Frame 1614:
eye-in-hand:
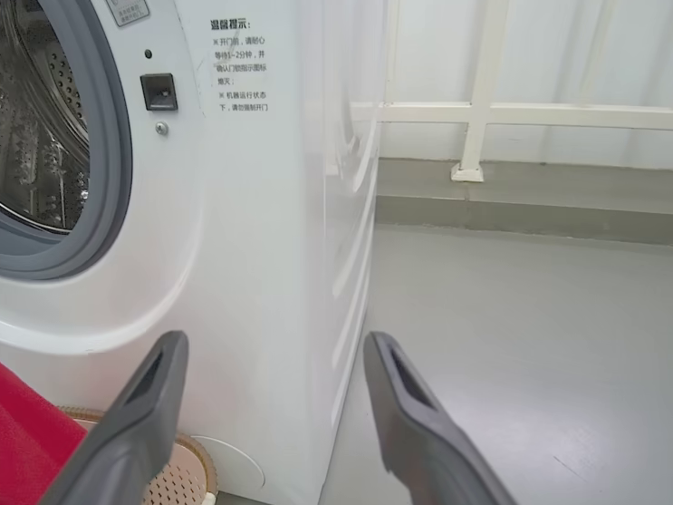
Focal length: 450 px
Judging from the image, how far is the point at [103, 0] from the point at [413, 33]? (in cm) 92.7
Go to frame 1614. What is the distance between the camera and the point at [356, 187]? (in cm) 44.9
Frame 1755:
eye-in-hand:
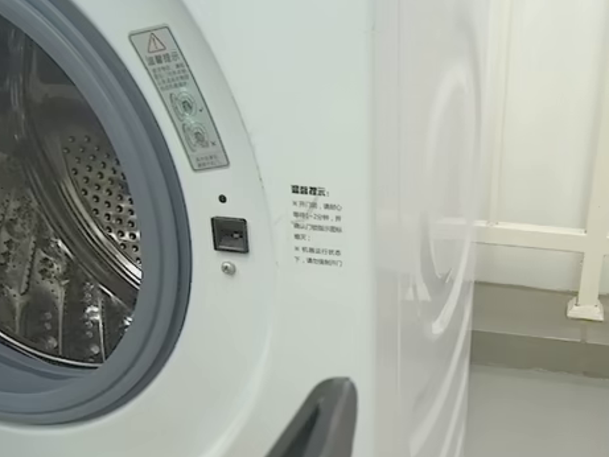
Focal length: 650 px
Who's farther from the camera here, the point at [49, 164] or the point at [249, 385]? point at [49, 164]
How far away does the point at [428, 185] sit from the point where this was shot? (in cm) 45.4
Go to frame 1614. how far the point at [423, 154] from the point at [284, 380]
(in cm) 93.5
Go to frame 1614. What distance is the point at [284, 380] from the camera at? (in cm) 34.5
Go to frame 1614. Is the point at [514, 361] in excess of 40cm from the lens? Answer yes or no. yes
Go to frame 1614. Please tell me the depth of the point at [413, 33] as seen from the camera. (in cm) 104.3
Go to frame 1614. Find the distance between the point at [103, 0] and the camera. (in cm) 23.4
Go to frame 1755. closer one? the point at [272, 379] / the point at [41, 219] point at [272, 379]
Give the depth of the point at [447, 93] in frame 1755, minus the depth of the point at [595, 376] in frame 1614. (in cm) -21.8
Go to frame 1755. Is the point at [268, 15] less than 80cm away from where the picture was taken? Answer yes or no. yes
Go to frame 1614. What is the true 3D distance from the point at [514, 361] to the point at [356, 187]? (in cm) 43.0
